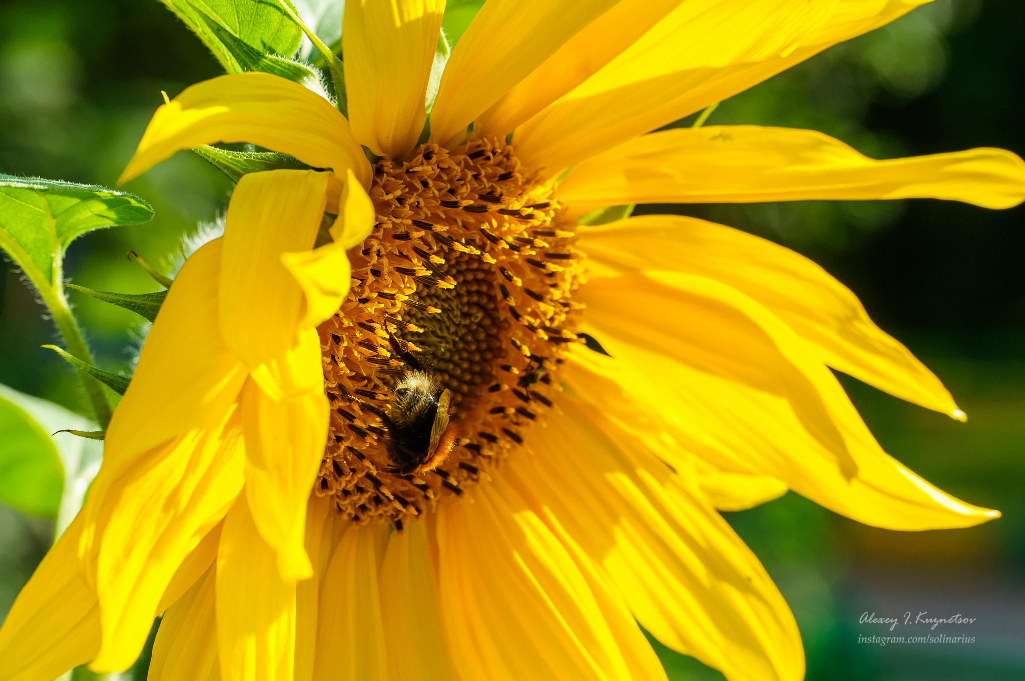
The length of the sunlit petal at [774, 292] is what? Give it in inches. 2.2
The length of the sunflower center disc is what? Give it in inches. 2.2
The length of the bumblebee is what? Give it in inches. 0.8
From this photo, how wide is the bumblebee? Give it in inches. 0.4
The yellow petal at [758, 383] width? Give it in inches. 0.8
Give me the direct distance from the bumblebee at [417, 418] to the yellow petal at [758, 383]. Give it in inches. 1.9
